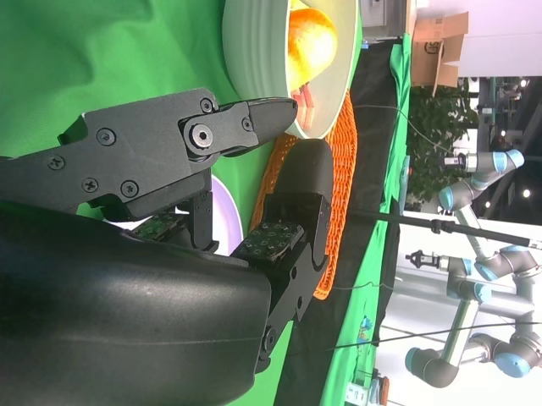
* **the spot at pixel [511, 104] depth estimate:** 5.90 m.
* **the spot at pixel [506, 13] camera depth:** 2.21 m.
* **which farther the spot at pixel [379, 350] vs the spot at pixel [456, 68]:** The spot at pixel [456, 68].
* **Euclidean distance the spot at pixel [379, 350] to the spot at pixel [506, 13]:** 2.38 m.
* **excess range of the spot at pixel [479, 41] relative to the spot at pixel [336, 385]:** 1.58 m.
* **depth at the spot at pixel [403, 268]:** 1.77 m.
